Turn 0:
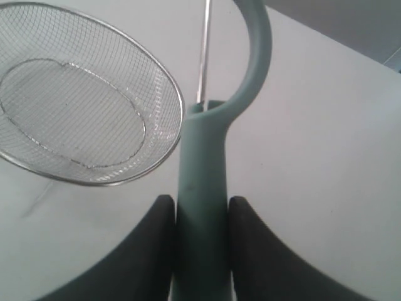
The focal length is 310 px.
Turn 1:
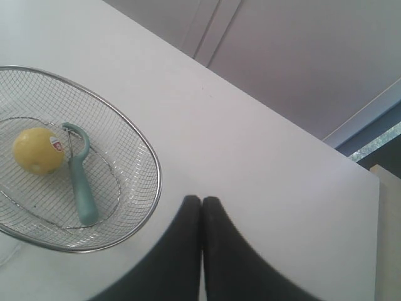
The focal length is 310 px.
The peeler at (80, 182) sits 446 millimetres from the camera.
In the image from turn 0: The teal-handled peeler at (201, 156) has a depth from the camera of 105 millimetres.
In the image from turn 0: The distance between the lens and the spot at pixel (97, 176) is 384 millimetres.
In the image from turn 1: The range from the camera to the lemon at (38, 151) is 402 millimetres.
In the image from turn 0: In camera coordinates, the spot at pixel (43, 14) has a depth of 432 millimetres.
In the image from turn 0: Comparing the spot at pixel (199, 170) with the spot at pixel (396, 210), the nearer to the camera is the spot at pixel (199, 170).
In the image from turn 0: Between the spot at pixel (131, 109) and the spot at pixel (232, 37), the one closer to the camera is the spot at pixel (131, 109).
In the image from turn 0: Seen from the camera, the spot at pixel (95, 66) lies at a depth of 469 millimetres.
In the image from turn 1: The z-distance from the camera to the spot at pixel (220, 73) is 1229 millimetres.
